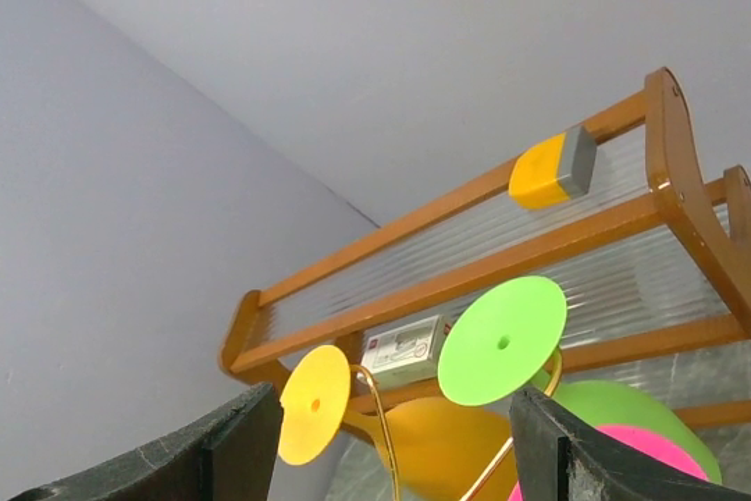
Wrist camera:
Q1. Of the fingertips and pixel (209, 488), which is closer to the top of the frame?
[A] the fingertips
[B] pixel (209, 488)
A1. A

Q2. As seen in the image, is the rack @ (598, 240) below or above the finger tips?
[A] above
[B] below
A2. A

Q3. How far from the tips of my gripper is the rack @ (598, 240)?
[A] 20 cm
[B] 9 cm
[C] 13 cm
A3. A

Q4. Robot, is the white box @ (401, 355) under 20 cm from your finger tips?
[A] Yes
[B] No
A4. B

